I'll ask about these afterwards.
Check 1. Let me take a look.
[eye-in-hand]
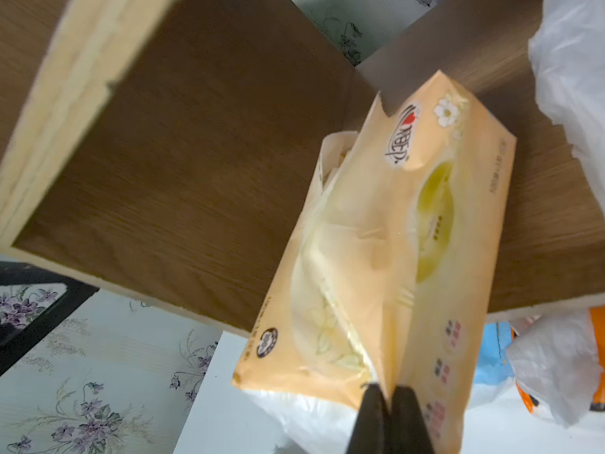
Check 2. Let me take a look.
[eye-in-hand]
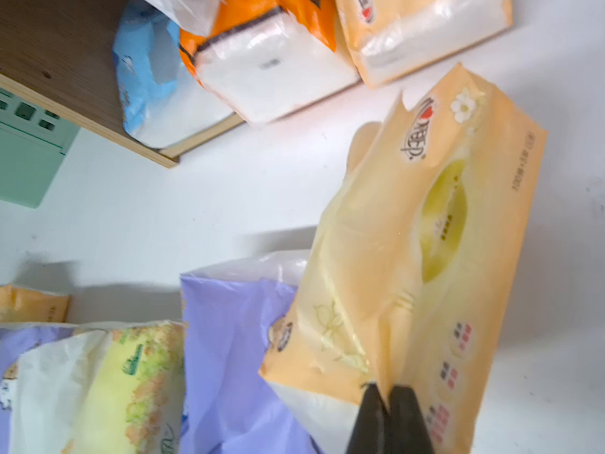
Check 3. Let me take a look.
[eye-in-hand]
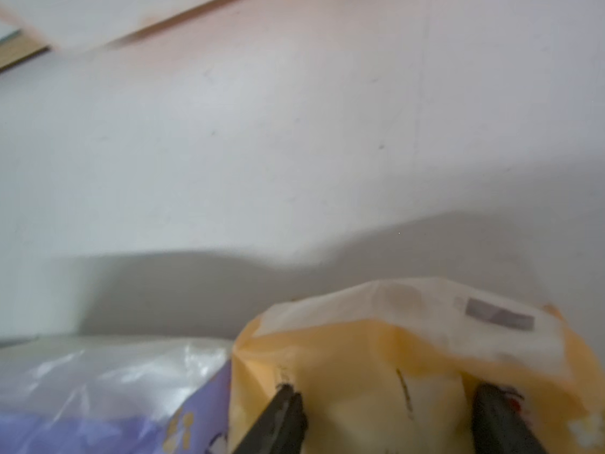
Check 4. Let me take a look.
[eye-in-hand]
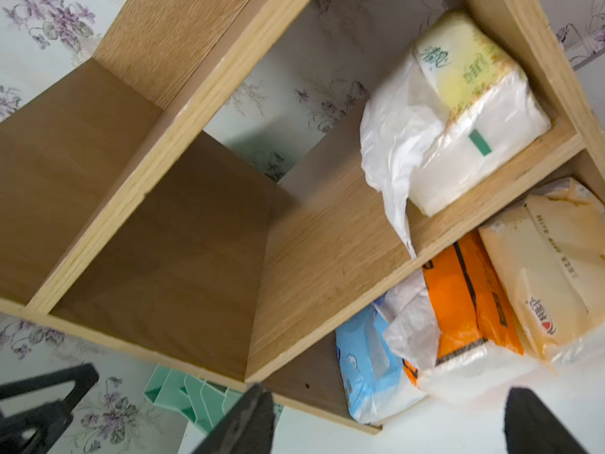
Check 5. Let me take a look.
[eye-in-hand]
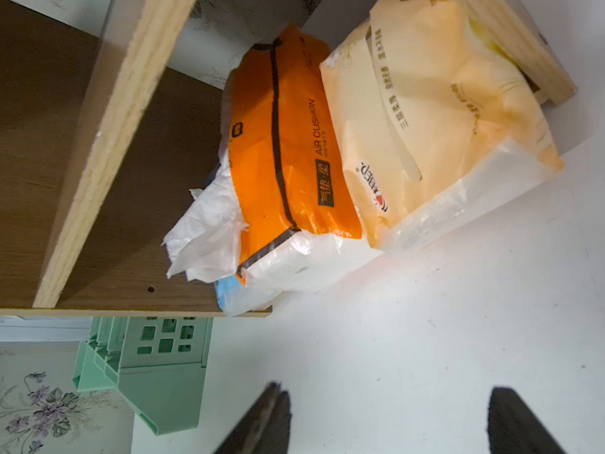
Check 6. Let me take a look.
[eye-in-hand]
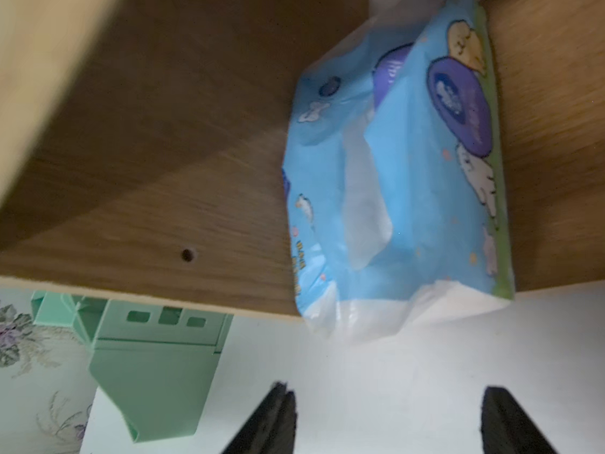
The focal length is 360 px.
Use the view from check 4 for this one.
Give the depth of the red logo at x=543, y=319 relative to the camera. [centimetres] 24.1
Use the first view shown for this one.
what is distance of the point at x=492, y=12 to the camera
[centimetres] 21.8
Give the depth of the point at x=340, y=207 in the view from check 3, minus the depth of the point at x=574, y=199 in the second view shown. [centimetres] -3.2
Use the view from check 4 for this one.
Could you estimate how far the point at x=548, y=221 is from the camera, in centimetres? 25.7
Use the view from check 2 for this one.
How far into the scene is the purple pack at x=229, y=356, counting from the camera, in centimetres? 20.4
